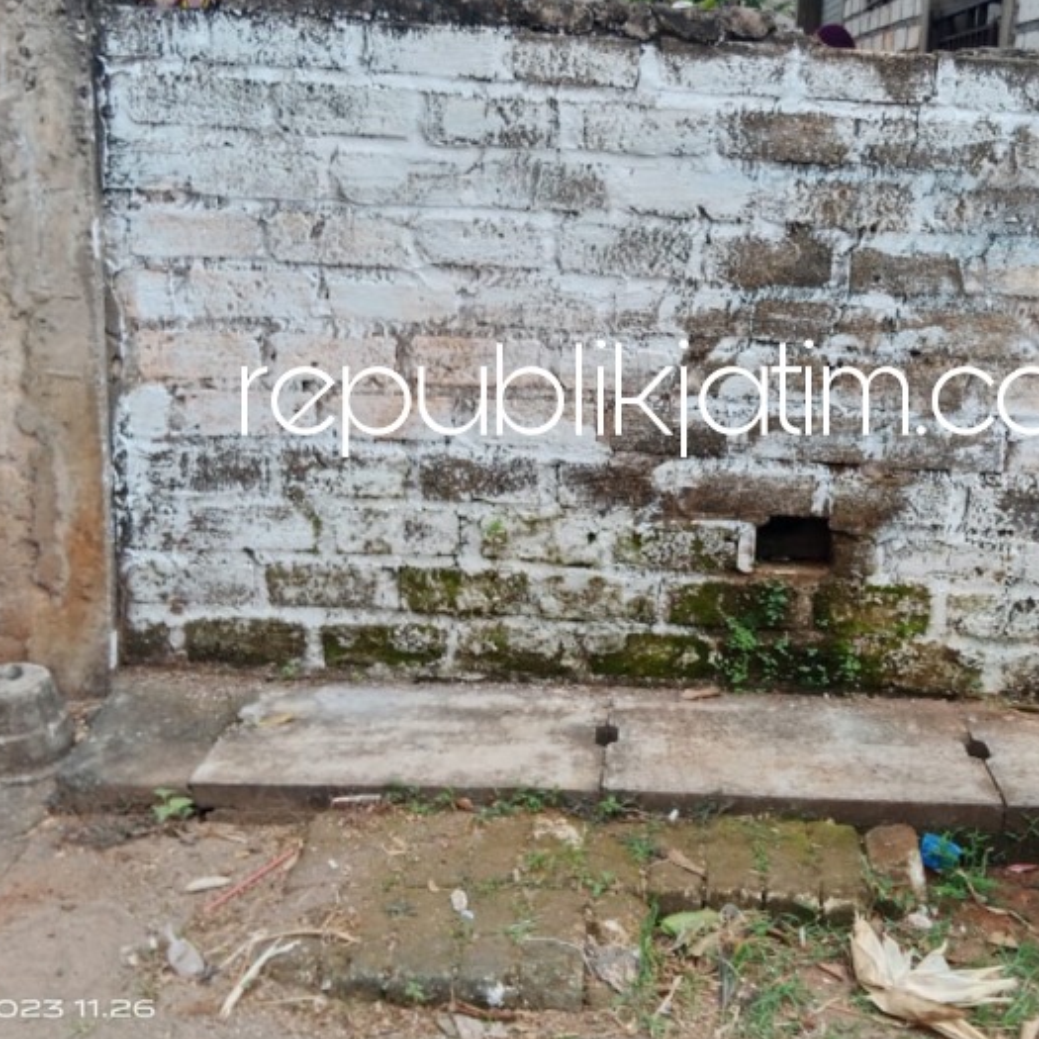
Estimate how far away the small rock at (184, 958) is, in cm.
268.9
